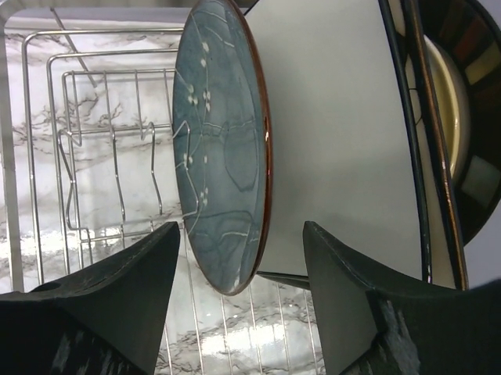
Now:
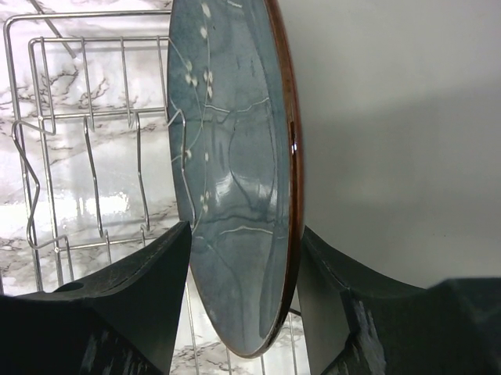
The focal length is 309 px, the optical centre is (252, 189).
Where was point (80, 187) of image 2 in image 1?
[97, 191]
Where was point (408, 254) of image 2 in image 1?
[351, 203]
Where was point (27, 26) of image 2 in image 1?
[59, 64]
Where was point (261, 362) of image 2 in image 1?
[256, 345]
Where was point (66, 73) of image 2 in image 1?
[89, 99]
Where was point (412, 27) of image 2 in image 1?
[340, 53]
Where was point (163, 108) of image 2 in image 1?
[169, 125]
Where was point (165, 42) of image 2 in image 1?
[170, 73]
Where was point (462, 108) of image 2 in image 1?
[372, 100]
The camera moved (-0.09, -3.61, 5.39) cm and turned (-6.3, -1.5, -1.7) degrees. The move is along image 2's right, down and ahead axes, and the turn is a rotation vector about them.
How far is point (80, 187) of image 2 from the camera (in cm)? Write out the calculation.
Same point in image 1: (97, 191)
Lens distortion: small
Corrected for the turn = (97, 191) rotated by (6.3, 1.5, 1.7) degrees = (107, 153)
Disparity in y = 153 − 187 = -34 px
Pixels from centre = 153 − 189 = -36 px
Depth = (focal length × move down − pixels from centre × move ahead) / disparity = (309 × (-3.61) − (-36) × 5.39) / (-34) = (-1115.49 − (-194.04)) / (-34) = -921.45 / (-34) = 27.1 cm
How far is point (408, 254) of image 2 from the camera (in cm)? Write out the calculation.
Same point in image 1: (351, 203)
Lens distortion: small
Corrected for the turn = (351, 203) rotated by (6.3, 1.5, 1.7) degrees = (360, 172)
Disparity in y = 172 − 254 = -82 px
Pixels from centre = 172 − 189 = -17 px
Depth = (focal length × move down − pixels from centre × move ahead) / disparity = (309 × (-3.61) − (-17) × 5.39) / (-82) = (-1115.49 − (-91.63)) / (-82) = -1023.86 / (-82) = 12.5 cm
